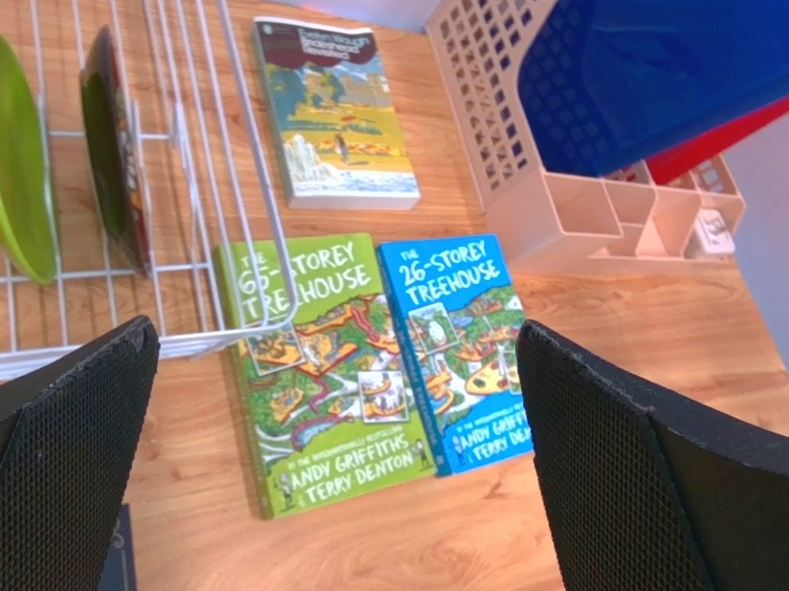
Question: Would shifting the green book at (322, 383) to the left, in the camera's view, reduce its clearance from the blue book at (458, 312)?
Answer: No

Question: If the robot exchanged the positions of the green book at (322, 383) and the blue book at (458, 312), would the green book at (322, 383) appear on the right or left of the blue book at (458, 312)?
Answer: Right

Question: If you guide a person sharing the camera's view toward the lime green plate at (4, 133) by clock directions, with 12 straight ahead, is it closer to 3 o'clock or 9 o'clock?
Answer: 9 o'clock

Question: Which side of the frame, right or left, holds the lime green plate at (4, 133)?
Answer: Left

